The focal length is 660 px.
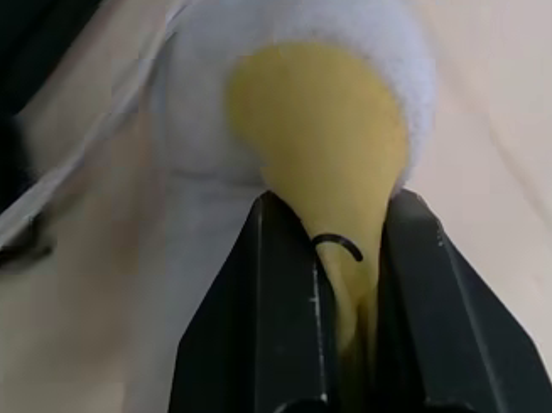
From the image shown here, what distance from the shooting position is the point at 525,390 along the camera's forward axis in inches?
2.48

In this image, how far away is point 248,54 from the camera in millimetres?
88

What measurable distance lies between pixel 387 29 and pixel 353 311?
3.9cm

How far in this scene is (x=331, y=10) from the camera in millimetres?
85

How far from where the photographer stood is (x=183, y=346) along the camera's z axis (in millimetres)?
66

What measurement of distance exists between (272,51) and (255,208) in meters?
0.02

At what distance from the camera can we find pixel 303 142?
7.7cm

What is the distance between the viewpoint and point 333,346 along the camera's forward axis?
0.07 m

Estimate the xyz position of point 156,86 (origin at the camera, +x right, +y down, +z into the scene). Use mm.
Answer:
(-21, -21, 114)

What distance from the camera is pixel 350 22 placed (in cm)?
8.4

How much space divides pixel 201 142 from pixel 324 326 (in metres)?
0.04

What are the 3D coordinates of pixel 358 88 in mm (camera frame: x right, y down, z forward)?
(10, -14, 79)

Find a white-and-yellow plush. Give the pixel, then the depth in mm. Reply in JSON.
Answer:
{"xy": [297, 98], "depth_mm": 79}

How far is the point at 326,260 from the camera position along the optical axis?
70 millimetres

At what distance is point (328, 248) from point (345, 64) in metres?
0.02
